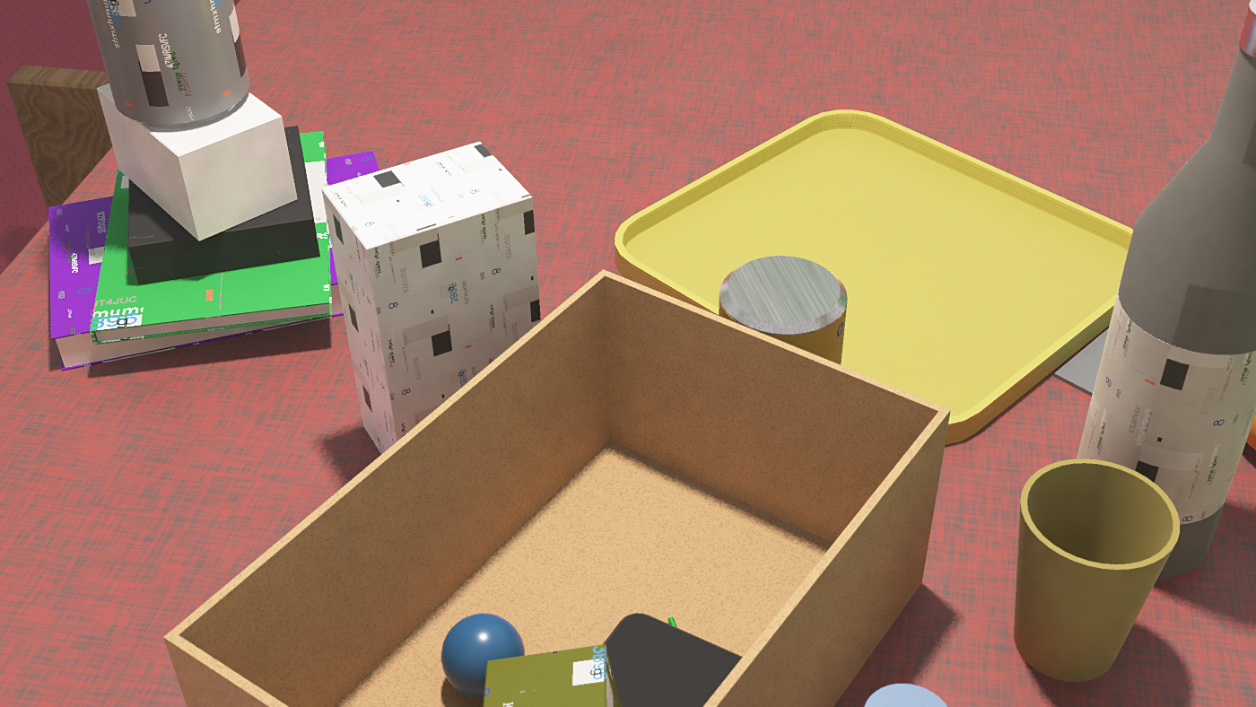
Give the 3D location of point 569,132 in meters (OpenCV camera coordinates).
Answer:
(-0.045, -0.169, 1.110)

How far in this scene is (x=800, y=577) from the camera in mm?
753

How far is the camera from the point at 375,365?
771 mm

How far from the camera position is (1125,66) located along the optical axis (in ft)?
3.857

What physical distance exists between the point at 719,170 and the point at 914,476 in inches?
16.45

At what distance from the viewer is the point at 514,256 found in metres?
0.754

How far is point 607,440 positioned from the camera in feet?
2.738

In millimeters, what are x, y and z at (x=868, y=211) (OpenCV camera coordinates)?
(168, -99, 1014)

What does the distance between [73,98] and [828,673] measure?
1.544 meters

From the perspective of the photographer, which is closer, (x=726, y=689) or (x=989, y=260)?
(x=726, y=689)

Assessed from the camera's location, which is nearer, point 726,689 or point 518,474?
point 726,689

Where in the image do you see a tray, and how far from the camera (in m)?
(906,253), 0.974 m

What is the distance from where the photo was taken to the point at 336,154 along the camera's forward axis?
42.90 inches

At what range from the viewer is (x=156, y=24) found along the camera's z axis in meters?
0.823

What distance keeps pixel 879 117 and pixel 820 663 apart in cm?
55.1

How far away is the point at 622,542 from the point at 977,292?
0.316 metres

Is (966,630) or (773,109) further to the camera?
(773,109)

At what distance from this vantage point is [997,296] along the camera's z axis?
93.6 centimetres

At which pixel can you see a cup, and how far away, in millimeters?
(1076, 593), 654 millimeters
